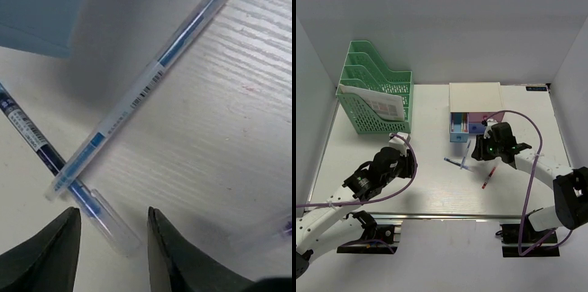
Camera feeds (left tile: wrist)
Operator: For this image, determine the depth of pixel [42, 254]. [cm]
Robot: Approximately 8.9 cm.
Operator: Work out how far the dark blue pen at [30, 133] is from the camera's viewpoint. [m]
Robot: Looks like 0.216 m.
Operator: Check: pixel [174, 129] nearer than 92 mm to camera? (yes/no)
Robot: No.
